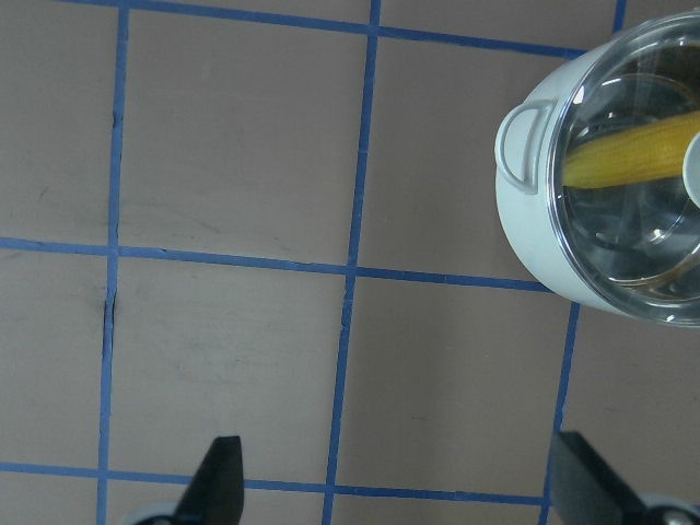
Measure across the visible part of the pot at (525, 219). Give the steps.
Actual size ≈ 20.7 cm
Opposite edges: (597, 47), (597, 307)
Size in the image = 307 - 47 = 260 px
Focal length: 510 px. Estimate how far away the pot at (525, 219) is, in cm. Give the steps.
Distance from the camera = focal length · actual size / size in the image = 510 · 20.7 / 260 = 40.6 cm
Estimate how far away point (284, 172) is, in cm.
50.8
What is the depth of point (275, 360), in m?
0.529
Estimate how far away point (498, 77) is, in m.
0.507
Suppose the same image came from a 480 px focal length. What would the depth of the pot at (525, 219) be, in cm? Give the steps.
Distance from the camera = focal length · actual size / size in the image = 480 · 20.7 / 260 = 38.2 cm
